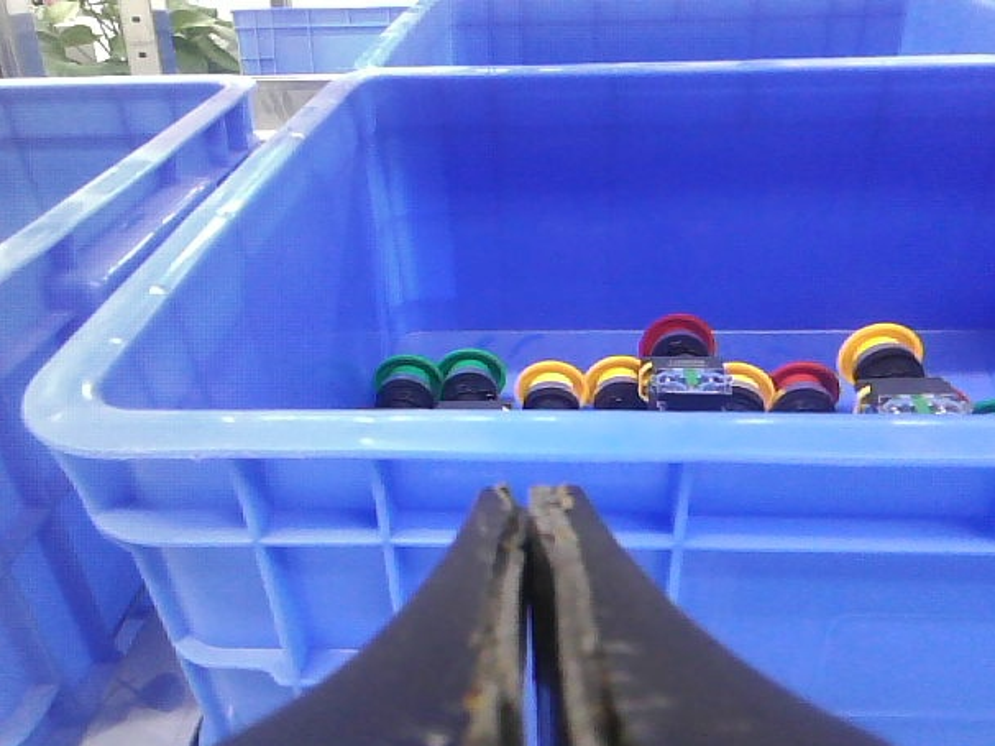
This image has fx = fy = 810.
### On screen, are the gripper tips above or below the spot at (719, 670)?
Above.

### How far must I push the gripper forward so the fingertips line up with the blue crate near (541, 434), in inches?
2.0 inches.

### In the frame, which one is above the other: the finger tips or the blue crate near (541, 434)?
The blue crate near (541, 434).

